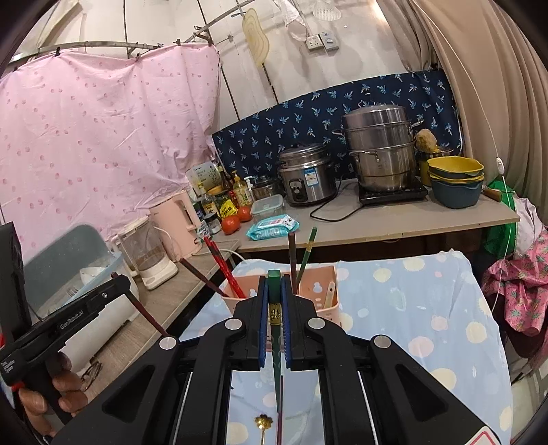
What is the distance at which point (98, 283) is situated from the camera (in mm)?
380

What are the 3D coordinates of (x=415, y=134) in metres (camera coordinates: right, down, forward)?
(0.628, -0.429, 0.728)

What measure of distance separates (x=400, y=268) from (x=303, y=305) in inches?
18.55

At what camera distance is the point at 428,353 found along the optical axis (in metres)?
0.241

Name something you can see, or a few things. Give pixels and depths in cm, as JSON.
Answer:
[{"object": "green chopstick", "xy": [274, 308], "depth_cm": 12.0}, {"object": "dotted blue cloth", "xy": [410, 308], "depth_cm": 34.4}]

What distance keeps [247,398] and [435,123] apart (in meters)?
1.236

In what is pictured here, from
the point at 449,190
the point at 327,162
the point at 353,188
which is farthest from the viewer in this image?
the point at 353,188

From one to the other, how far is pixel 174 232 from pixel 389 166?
2.728 feet

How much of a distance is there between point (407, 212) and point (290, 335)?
731mm

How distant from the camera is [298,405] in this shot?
0.815 ft

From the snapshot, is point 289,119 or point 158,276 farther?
point 289,119

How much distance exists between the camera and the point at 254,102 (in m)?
1.169

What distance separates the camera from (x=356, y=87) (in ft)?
2.758

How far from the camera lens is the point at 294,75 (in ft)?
3.299

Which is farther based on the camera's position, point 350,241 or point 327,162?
point 327,162

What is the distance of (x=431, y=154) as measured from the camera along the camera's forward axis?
68.3 cm

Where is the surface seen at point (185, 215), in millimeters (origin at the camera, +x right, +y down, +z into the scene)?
(-353, -57, 783)

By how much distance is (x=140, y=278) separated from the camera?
739 millimetres
